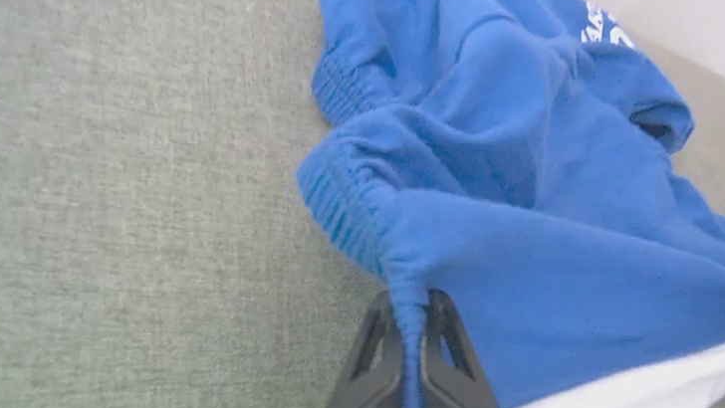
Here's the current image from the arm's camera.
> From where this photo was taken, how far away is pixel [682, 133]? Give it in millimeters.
approximately 244 mm
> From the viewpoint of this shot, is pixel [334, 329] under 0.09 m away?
no
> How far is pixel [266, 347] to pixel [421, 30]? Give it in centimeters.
approximately 11.4 cm
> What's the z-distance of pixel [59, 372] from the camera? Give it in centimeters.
approximately 11.8 cm
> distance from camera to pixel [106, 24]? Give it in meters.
approximately 0.169 m
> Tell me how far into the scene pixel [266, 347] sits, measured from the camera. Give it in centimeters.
approximately 13.6 cm
